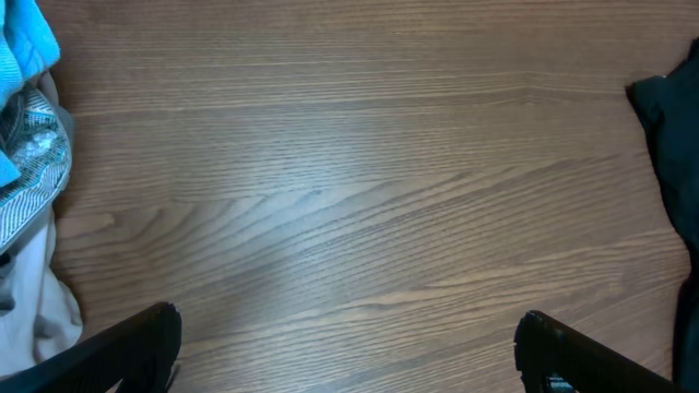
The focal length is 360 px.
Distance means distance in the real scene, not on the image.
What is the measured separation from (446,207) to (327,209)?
0.142 meters

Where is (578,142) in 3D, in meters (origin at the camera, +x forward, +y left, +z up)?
(0.489, -0.316, 0.076)

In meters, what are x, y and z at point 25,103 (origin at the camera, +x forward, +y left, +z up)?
(0.212, 0.196, 0.057)

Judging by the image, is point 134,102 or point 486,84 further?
point 486,84

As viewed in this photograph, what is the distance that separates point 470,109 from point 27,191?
42.5 centimetres

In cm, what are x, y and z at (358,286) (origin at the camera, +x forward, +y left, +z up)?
(37.0, -0.8, -9.3)

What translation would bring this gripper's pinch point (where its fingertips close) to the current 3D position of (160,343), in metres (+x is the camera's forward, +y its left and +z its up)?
(-0.009, 0.046, -0.002)

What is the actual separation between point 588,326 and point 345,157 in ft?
1.282

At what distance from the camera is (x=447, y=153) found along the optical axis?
420 millimetres

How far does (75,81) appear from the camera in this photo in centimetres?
30.8

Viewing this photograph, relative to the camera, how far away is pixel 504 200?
1.441ft

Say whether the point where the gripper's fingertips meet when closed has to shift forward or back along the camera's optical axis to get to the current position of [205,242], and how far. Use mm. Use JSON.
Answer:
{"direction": "forward", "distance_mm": 232}

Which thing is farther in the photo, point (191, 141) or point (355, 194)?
point (355, 194)

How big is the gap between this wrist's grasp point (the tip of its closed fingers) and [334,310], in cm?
27.6

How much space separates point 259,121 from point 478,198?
26.8 centimetres

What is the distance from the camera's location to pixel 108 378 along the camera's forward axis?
68mm

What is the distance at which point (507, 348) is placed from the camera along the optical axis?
419mm

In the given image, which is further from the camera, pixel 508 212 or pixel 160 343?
pixel 508 212

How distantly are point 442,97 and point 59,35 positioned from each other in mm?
385

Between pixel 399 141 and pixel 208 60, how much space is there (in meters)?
0.214

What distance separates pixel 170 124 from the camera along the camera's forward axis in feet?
1.077

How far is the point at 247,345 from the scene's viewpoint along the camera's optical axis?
0.330m

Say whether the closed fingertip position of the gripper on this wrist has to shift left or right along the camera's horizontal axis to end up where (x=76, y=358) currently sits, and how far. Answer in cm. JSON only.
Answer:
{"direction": "left", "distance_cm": 4.8}

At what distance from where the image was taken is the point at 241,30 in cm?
35.8

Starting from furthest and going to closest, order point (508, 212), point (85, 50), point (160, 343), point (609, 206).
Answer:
point (609, 206), point (508, 212), point (85, 50), point (160, 343)

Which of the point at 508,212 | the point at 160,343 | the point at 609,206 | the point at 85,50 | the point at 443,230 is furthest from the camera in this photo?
the point at 609,206

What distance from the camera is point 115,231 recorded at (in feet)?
1.002
